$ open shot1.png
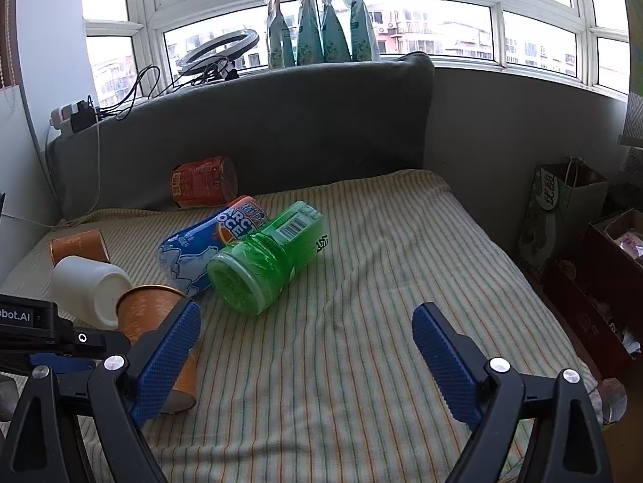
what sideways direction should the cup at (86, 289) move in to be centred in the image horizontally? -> right
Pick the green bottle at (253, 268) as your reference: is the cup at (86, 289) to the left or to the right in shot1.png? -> left
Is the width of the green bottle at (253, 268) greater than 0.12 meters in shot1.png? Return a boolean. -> false
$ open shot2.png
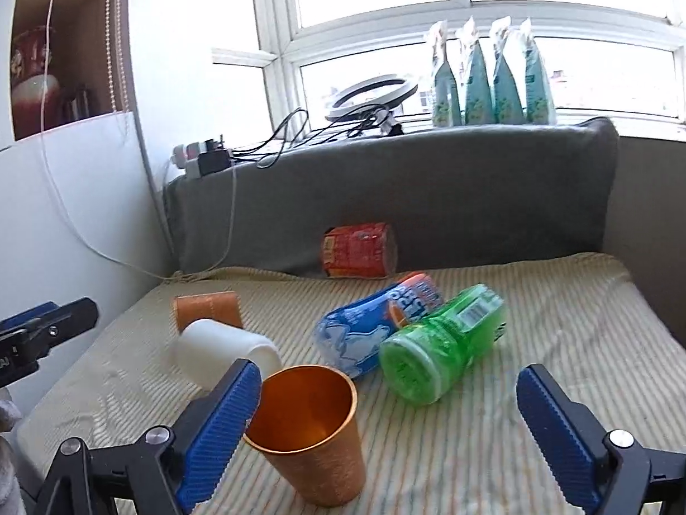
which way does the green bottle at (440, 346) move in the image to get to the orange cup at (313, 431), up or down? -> down
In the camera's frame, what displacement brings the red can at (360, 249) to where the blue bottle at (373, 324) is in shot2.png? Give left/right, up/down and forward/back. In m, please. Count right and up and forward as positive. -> (+0.02, -0.08, -0.17)
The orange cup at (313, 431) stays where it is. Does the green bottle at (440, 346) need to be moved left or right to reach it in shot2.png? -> left
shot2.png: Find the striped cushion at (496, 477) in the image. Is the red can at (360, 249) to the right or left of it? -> left
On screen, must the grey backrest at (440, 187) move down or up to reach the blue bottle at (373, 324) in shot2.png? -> down
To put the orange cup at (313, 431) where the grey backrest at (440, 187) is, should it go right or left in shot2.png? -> right
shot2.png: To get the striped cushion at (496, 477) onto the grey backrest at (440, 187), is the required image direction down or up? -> up
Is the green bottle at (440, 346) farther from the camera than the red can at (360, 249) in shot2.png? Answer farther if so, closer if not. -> closer
